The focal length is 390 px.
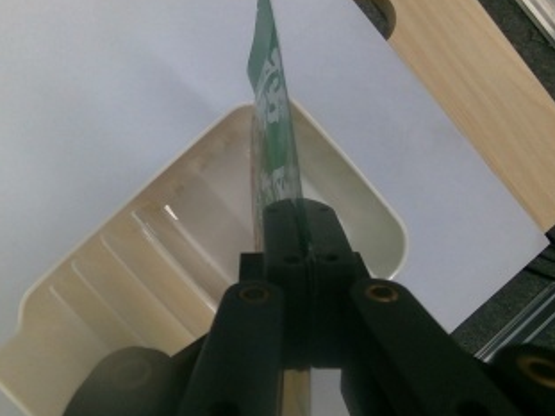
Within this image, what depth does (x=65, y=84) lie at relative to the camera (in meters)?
0.291

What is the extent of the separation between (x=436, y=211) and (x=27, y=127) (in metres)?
0.331

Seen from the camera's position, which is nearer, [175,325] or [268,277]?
[268,277]

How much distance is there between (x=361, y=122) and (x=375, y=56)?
53mm

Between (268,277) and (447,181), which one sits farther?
(447,181)

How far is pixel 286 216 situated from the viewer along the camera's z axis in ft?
0.372

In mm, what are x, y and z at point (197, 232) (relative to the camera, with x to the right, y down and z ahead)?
(-63, 20, 302)

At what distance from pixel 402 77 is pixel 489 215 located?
0.134 meters

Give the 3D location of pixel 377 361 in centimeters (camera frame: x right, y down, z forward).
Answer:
(1.5, 2.4, 6.1)

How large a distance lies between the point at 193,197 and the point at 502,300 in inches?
41.67

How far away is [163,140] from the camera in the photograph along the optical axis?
300 millimetres

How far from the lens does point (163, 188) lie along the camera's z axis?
0.290 meters

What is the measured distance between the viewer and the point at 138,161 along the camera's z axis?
30.0cm

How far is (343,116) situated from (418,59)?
90 mm

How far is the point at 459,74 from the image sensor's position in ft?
1.111

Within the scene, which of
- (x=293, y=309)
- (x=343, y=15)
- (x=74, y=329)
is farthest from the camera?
(x=343, y=15)

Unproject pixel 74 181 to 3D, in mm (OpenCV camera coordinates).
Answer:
(-159, -21, 296)

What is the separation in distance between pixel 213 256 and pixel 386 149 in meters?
0.163

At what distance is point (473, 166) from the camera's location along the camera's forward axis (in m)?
0.324

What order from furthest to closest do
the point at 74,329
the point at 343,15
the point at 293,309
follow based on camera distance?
the point at 343,15, the point at 74,329, the point at 293,309

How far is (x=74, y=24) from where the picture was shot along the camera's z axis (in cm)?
28.8

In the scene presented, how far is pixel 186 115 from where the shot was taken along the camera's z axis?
0.301 m

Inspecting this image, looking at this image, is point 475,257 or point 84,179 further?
point 475,257
